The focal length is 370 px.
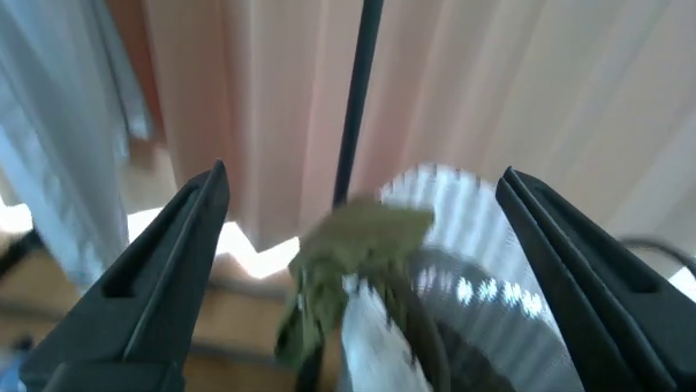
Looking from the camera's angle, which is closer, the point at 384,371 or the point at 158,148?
the point at 384,371

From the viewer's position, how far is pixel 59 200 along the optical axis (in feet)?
1.55

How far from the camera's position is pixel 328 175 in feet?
2.79

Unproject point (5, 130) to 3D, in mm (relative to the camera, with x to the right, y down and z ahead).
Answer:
(-373, -71, 393)

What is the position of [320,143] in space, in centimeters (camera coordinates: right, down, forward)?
(-5.8, -11.0, 79.0)

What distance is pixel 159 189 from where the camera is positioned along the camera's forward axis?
884 millimetres

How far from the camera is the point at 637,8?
624 millimetres

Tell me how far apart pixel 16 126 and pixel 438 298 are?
65.7cm

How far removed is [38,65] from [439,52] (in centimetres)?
57.8

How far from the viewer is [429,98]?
0.73 m

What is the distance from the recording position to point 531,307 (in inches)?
22.93

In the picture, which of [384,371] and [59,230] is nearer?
[384,371]

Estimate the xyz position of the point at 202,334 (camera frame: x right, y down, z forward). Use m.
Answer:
(-0.300, 0.285, 0.759)

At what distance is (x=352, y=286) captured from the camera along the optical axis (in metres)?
0.38

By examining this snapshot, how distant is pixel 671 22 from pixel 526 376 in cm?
62.0

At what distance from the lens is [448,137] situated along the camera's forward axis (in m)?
0.79

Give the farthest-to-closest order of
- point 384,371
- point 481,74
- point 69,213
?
1. point 481,74
2. point 69,213
3. point 384,371

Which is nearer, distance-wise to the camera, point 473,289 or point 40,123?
point 40,123

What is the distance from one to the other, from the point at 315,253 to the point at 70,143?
354 millimetres

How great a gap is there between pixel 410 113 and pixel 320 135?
18.7 centimetres

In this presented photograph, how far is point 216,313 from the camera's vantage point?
798 mm

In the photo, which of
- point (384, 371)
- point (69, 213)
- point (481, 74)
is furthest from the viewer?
point (481, 74)

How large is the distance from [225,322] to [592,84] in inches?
34.08
